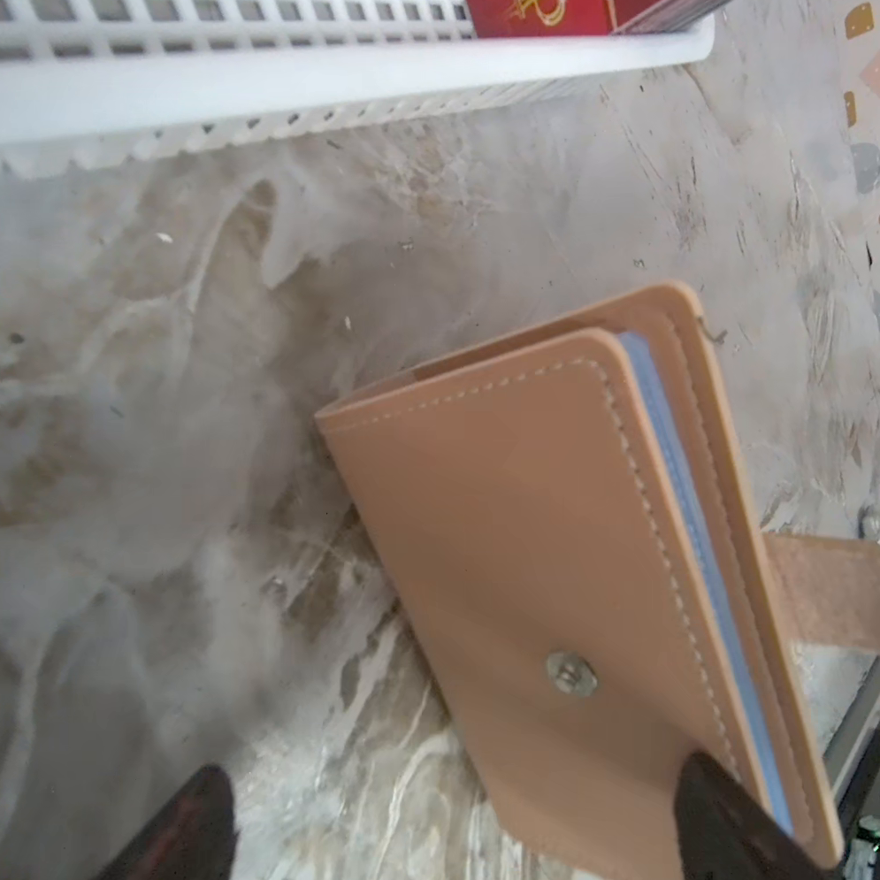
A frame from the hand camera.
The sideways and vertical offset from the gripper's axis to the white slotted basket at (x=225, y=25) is 44 mm left and 105 mm up.
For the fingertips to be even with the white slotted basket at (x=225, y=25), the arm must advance 75 mm.
